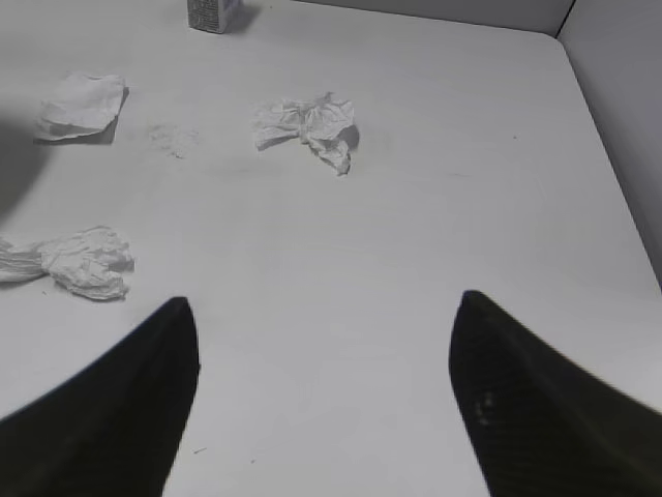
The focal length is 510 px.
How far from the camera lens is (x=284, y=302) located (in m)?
0.353

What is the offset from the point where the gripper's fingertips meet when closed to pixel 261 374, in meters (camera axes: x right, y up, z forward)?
(-0.044, -0.065, 0.197)

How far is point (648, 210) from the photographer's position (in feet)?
1.503

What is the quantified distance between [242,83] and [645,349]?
414 mm

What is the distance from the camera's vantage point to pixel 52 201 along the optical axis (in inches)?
15.36

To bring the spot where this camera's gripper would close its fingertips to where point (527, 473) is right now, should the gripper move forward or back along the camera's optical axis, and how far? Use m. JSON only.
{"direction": "back", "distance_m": 0.037}

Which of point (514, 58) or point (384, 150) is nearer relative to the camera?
point (384, 150)

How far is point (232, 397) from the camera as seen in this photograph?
1.009 ft

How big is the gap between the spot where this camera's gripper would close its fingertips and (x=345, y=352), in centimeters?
21.9

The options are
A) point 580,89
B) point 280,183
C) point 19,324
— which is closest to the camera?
point 19,324

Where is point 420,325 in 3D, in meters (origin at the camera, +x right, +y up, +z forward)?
(0.060, -0.066, 0.352)

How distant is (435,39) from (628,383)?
1.389 feet

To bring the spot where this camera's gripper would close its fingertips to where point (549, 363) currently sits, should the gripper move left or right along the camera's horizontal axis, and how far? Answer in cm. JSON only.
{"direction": "right", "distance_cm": 3.8}

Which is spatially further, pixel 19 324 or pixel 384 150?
pixel 384 150

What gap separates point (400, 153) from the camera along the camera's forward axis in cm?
46.6

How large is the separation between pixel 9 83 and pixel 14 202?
0.157 metres

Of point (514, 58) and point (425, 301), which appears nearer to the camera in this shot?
point (425, 301)

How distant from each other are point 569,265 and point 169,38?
453mm

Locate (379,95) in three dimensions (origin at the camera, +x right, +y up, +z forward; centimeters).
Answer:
(4.7, 13.7, 51.9)

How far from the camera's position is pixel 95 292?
0.341 meters

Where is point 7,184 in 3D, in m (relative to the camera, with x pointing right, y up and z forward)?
(-0.252, 0.035, 0.396)

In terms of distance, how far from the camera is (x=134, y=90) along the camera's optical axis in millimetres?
486

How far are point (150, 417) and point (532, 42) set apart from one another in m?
0.645

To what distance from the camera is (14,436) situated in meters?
0.068

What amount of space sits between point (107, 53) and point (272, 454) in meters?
0.429

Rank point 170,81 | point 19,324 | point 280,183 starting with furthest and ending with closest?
point 170,81 → point 280,183 → point 19,324

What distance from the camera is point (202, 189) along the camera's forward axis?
413 millimetres
